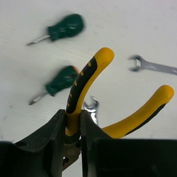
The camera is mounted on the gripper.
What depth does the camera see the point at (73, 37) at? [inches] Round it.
11

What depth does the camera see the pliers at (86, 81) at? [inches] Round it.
5

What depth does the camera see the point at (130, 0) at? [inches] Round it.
12

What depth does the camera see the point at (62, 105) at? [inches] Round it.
11

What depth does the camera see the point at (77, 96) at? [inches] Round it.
5

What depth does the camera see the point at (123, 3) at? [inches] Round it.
12

